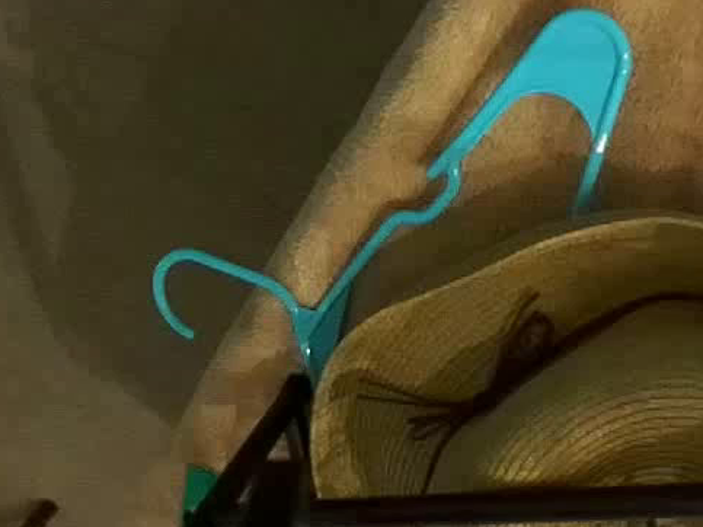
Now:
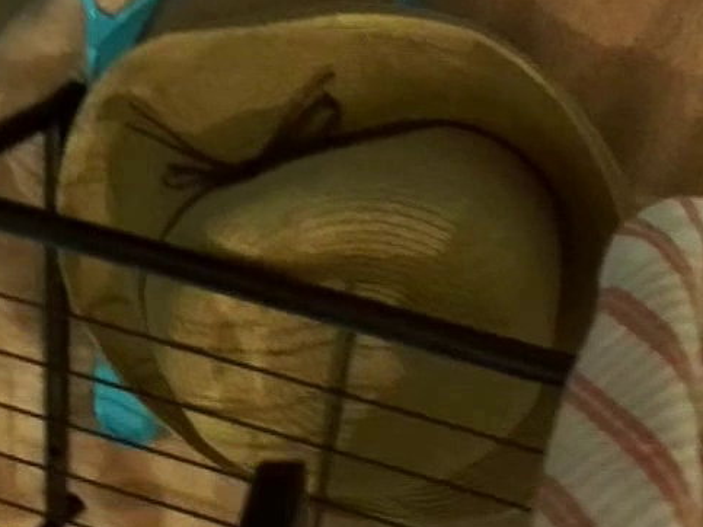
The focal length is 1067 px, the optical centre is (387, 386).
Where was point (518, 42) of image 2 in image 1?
[690, 208]
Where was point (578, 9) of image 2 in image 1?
out of view
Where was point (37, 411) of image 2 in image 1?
out of view
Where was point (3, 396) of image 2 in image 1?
out of view
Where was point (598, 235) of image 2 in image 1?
out of view
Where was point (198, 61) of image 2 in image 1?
[409, 323]
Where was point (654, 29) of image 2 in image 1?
out of view
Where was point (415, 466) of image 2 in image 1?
out of view
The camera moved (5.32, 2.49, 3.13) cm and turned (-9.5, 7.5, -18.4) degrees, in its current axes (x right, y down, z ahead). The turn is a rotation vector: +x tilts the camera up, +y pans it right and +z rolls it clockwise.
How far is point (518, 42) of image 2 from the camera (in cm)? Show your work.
Match in image 1: (690, 208)
Lens distortion: small
Without the rotation = (690, 208) rotated by (9.5, -7.5, 18.4) degrees = (622, 116)
Shift in x = 622 - 518 = 104 px
Pixels from centre = 622 - 387 = 235 px
Depth = (focal length · move right - pixels from centre · move ahead) / shift = (1067 · 5.32 - 235 · 3.13) / 104 = (5676.44 - 735.55) / 104 = 4940.89 / 104 = 47.5 cm
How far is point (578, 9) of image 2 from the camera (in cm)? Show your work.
Match in image 1: out of view, so can't triangulate
Depth ≈ 46.6 cm
